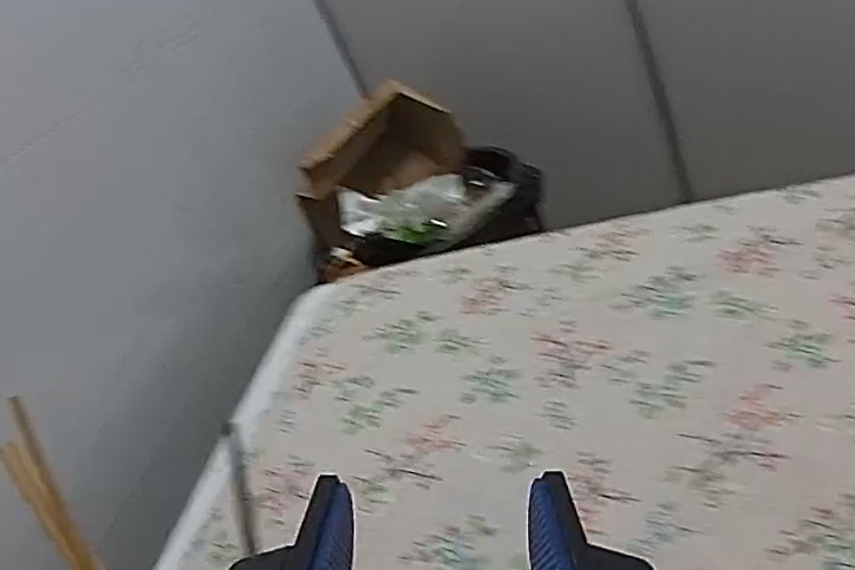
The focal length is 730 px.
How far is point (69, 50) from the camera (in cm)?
56.7
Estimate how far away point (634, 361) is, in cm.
44.3
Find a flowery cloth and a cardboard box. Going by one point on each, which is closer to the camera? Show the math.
Flowery cloth: pixel (831, 405), depth ≈ 35.5 cm
Cardboard box: pixel (398, 138), depth ≈ 88.5 cm
Comparison: 35.5 < 88.5
Answer: flowery cloth
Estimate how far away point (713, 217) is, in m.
0.515
